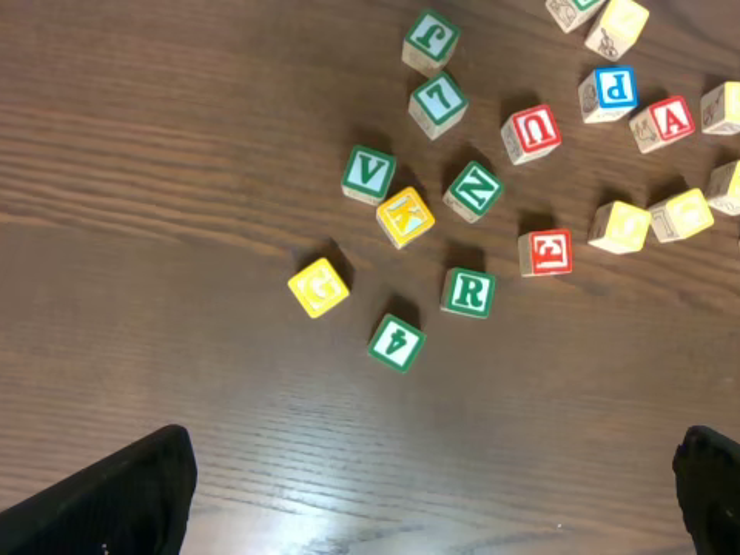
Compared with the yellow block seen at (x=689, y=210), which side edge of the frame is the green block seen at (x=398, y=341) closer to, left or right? Left
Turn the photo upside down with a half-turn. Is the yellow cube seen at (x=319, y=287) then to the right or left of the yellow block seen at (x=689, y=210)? Right
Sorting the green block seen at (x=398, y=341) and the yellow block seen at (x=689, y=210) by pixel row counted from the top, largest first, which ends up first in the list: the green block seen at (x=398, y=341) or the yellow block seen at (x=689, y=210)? The green block
